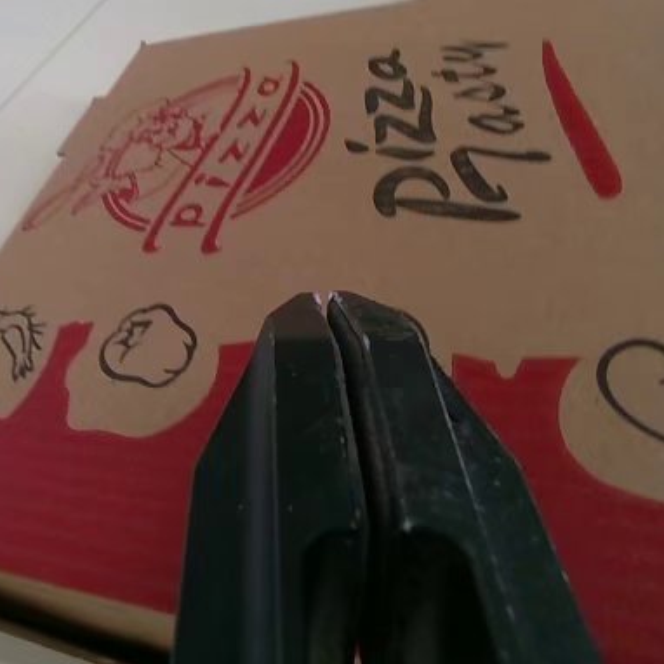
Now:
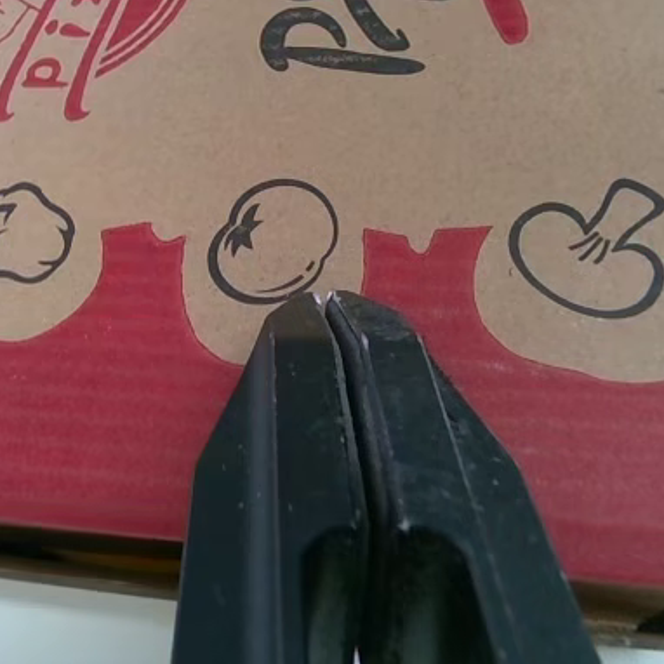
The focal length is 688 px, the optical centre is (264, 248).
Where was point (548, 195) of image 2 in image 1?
[638, 332]
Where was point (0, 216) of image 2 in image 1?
[138, 330]
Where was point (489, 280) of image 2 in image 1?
[575, 408]
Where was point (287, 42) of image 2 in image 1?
[397, 194]
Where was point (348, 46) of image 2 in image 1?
[451, 198]
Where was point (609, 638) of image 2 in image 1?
out of view
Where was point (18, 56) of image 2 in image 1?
[169, 201]
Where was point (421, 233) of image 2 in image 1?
[509, 361]
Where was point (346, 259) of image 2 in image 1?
hidden
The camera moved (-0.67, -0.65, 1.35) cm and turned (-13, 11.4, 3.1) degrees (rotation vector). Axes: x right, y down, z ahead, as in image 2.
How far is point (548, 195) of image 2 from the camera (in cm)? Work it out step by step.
Match in image 1: (638, 332)
Lens distortion: small
With the camera's turn undone = (638, 332) rotated by (13, -11.4, -3.1) degrees = (476, 159)
Disparity in x = 476 - 548 = -72 px
Pixels from centre = 476 - 264 = 212 px
Depth = (focal length × move right - pixels from centre × move ahead) / disparity = (688 × (-0.67) - 212 × 1.35) / (-72) = (-460.96 - 286.2) / (-72) = -747.16 / (-72) = 10.4 cm
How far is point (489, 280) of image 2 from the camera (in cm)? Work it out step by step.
Match in image 1: (575, 408)
Lens distortion: small
With the camera's turn undone = (575, 408) rotated by (13, -11.4, -3.1) degrees = (420, 232)
Disparity in x = 420 - 489 = -69 px
Pixels from centre = 420 - 264 = 156 px
Depth = (focal length × move right - pixels from centre × move ahead) / disparity = (688 × (-0.67) - 156 × 1.35) / (-69) = (-460.96 - 210.6) / (-69) = -671.56 / (-69) = 9.7 cm
